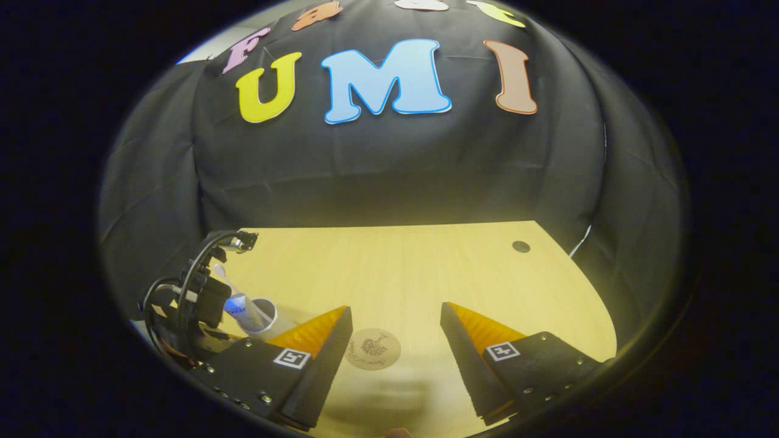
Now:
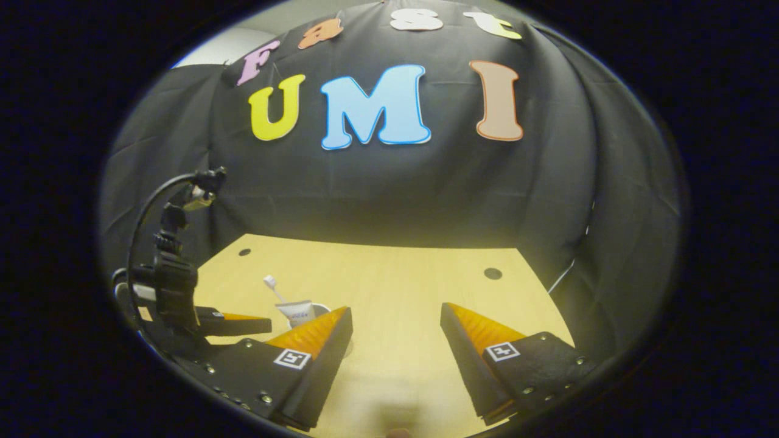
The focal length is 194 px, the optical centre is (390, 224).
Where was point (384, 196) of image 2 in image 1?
[402, 171]
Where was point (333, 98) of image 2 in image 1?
[336, 71]
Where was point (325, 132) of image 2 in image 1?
[329, 105]
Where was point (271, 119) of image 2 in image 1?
[263, 99]
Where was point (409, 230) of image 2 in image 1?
[430, 206]
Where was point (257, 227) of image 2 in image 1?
[253, 219]
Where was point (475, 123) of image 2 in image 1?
[494, 95]
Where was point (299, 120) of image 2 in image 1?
[296, 97]
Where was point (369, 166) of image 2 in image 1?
[382, 138]
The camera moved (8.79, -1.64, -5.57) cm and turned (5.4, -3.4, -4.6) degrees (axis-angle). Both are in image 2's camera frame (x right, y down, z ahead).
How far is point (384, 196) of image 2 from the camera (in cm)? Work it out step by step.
Match in image 1: (402, 171)
Lens distortion: too large to triangulate
Depth by eye ≈ 56.7 cm
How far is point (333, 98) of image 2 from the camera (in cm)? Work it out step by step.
Match in image 1: (336, 71)
Lens distortion: too large to triangulate
Depth by eye ≈ 46.9 cm
